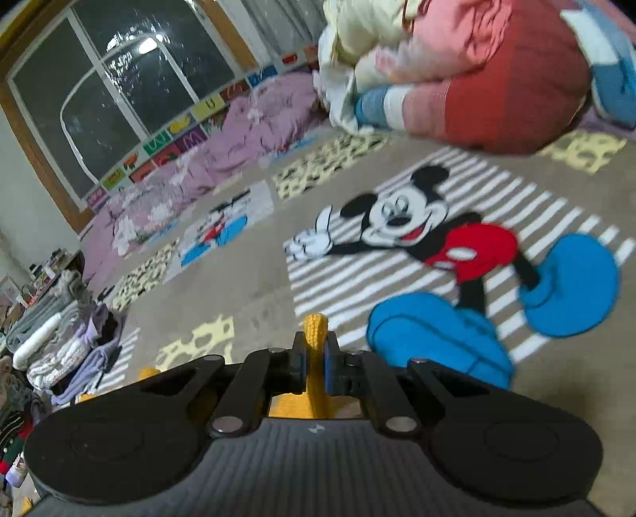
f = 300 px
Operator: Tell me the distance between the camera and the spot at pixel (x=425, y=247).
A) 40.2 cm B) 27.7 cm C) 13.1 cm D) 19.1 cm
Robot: B
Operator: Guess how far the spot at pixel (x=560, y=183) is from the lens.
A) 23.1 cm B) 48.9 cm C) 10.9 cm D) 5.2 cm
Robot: A
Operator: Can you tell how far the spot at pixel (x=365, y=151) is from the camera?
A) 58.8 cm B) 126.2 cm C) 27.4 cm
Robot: A
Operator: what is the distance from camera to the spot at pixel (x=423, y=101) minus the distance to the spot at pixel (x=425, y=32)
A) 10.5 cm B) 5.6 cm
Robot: A
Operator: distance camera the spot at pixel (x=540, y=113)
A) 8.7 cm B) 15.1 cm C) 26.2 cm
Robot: C
